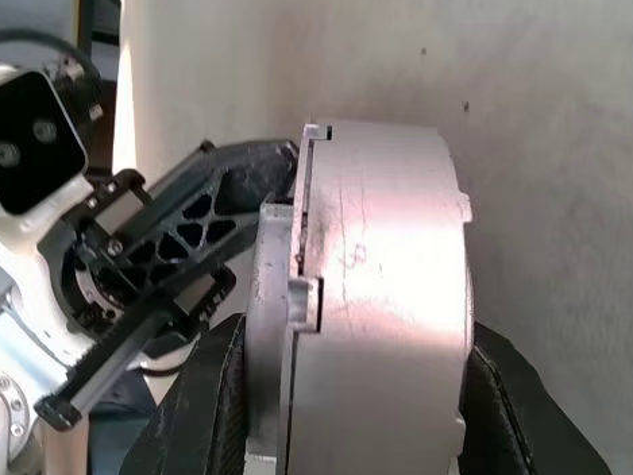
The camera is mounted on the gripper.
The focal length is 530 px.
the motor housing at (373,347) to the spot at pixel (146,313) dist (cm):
10.7
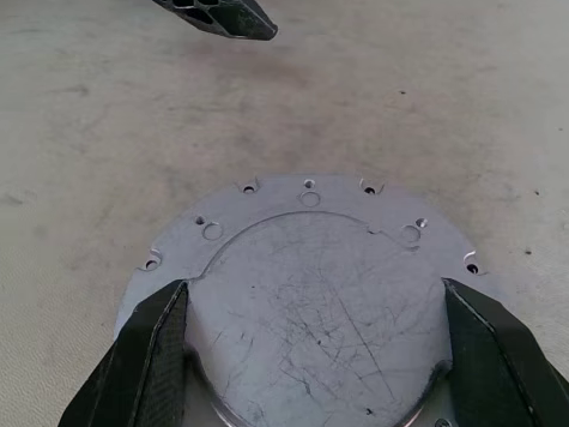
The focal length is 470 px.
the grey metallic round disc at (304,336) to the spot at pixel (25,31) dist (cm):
19.0
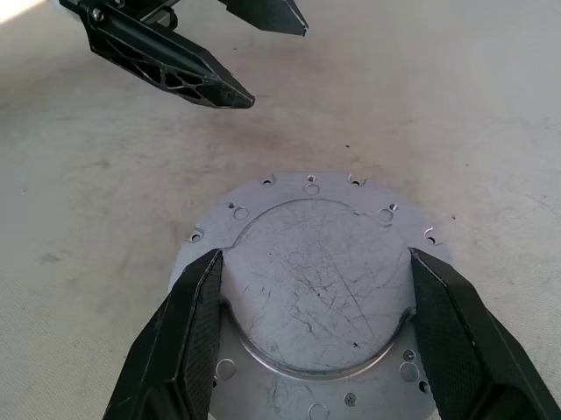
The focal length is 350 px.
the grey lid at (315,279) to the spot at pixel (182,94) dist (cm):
9.2
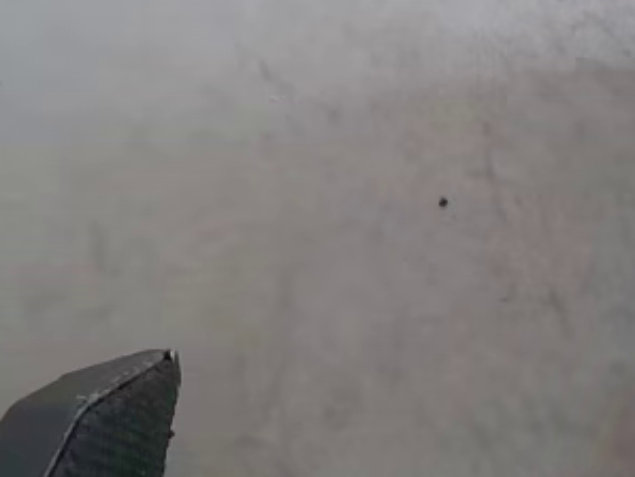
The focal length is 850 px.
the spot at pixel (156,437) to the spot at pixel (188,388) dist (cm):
0.6
